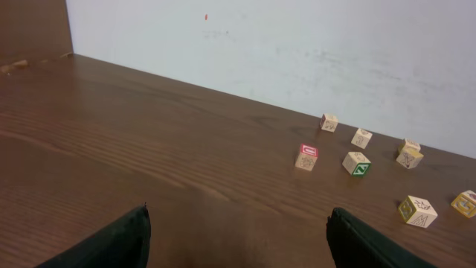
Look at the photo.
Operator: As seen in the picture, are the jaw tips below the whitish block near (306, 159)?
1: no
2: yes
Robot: 2
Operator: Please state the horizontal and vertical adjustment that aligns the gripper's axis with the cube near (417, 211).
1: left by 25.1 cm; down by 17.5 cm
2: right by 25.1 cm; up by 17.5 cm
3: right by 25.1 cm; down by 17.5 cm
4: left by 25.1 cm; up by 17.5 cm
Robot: 3
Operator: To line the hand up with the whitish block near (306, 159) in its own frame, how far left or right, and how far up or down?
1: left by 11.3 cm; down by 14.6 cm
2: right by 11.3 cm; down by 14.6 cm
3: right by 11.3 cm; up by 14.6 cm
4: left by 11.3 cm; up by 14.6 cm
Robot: 2
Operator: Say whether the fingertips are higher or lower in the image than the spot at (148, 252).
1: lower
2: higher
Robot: 2
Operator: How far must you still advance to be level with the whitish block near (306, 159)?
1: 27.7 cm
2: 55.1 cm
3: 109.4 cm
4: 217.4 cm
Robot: 1
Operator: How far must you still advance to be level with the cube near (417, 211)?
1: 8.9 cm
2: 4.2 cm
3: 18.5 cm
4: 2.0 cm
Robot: 3
